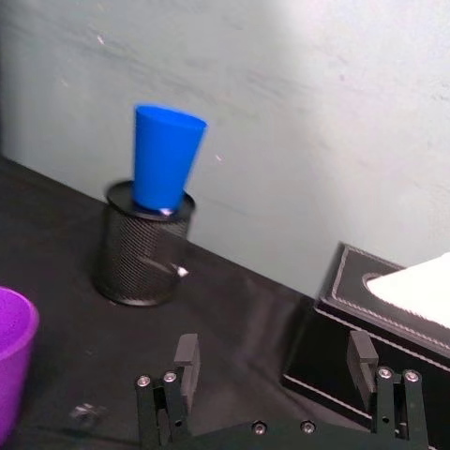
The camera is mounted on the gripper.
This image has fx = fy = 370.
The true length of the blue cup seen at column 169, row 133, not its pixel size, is 9 centimeters.
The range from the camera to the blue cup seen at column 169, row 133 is 30 centimeters.
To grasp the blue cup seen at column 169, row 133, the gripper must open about 5 centimeters.
